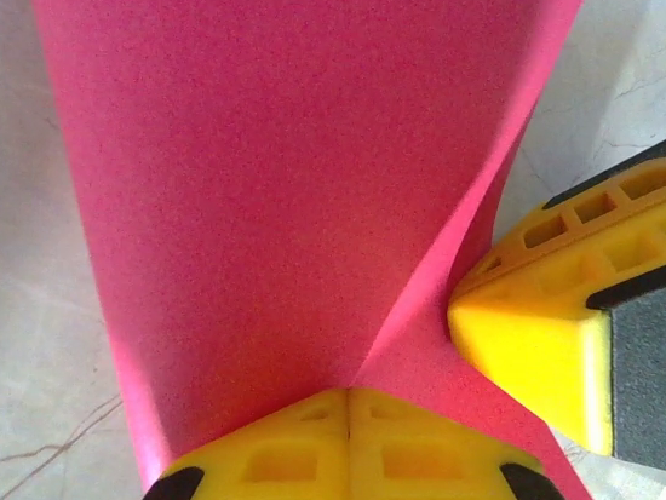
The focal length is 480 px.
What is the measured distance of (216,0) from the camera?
6.8 centimetres

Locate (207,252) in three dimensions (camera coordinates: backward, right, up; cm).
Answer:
(-7.3, -1.9, 0.0)

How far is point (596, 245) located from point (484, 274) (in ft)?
0.083

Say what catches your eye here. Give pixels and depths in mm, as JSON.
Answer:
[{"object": "paper", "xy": [280, 161], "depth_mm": 79}]

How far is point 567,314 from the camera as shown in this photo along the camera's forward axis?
3.29 inches

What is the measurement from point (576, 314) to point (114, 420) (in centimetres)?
7.7

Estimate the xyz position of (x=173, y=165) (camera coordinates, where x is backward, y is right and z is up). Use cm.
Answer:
(-6.8, -2.3, 1.2)

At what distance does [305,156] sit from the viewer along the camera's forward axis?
0.082m

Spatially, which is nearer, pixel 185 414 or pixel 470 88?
pixel 185 414

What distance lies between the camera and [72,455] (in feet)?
0.223

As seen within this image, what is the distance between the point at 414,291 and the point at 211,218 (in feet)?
0.165

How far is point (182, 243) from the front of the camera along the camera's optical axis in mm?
71

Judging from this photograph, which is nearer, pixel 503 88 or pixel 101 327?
pixel 101 327

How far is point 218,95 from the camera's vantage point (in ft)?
0.233

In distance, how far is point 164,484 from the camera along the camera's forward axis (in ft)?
0.201

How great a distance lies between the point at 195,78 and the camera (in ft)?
0.225

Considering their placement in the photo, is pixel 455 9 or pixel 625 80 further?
pixel 625 80
